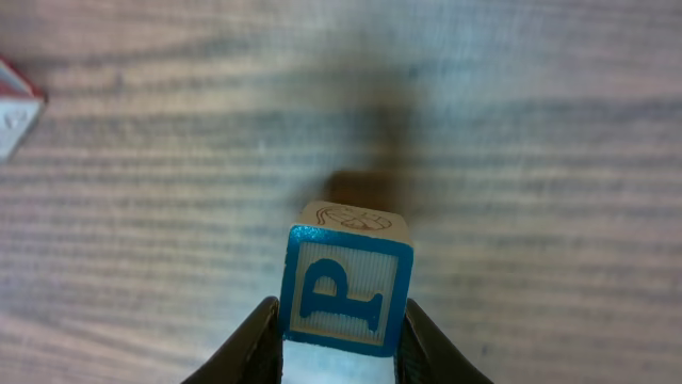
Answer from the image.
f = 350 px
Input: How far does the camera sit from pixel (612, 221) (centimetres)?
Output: I'd estimate 11.2 centimetres.
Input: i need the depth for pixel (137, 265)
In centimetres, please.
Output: Roughly 13.6 centimetres.
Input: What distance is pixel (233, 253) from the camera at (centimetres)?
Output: It's roughly 13.0 centimetres from the lens.
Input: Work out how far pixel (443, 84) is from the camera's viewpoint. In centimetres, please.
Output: It's roughly 10.8 centimetres from the lens.
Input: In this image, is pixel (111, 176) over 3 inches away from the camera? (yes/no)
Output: Yes.
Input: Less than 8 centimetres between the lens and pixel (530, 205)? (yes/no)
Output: No.
